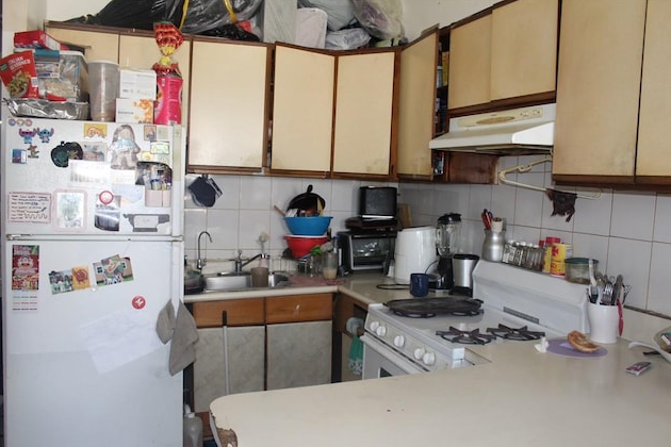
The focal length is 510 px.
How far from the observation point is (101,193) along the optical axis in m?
2.07

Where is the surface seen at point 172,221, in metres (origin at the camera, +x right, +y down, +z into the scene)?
(-0.69, -0.01, 2.17)

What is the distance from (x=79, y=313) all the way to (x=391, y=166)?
174 centimetres

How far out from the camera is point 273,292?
2.65 meters

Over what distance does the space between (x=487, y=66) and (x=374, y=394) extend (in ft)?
4.75

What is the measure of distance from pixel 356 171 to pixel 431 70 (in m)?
0.74

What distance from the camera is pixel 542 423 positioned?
3.70 ft

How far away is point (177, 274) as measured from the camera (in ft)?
7.18

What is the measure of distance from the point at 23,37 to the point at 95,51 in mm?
480

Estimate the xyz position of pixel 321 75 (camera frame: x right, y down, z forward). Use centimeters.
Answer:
(-8, -84, 289)

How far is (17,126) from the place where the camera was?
6.49 ft

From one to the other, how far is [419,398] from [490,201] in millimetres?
1541

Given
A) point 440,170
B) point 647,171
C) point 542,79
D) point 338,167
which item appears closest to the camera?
point 647,171

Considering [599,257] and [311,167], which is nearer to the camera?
[599,257]

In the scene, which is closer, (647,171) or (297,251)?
(647,171)

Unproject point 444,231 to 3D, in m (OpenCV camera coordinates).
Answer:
(0.57, 0.04, 2.67)

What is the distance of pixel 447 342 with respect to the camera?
5.76 ft

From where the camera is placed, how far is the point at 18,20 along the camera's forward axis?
2313 millimetres

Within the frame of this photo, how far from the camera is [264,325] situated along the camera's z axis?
2651 millimetres

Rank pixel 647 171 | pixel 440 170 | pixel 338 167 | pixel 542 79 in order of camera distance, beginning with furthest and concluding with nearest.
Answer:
1. pixel 338 167
2. pixel 440 170
3. pixel 542 79
4. pixel 647 171

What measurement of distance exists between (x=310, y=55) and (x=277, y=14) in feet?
0.99

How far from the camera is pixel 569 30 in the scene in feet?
5.51
